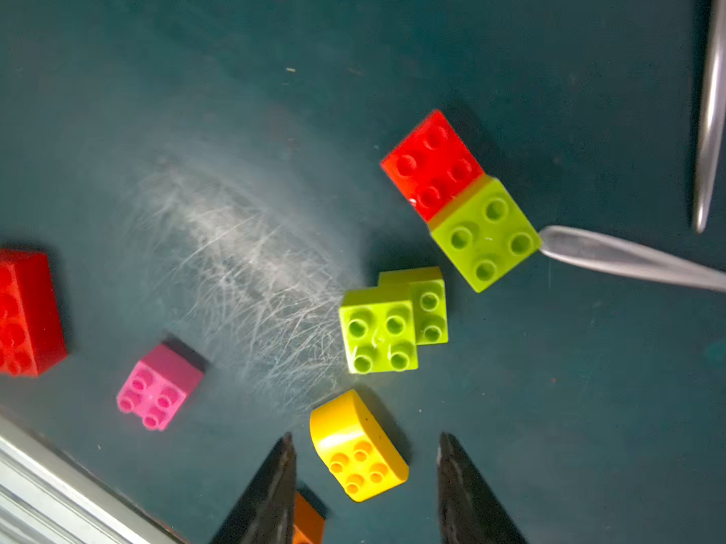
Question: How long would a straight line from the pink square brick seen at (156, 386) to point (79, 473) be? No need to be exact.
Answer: approximately 127 mm

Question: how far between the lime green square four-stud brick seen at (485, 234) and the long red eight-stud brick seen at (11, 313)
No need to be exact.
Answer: approximately 243 mm

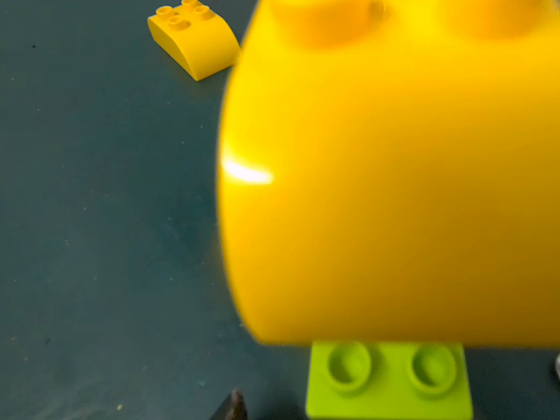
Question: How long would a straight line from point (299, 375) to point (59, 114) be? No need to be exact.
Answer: approximately 188 mm

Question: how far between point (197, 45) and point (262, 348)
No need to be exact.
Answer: approximately 168 mm

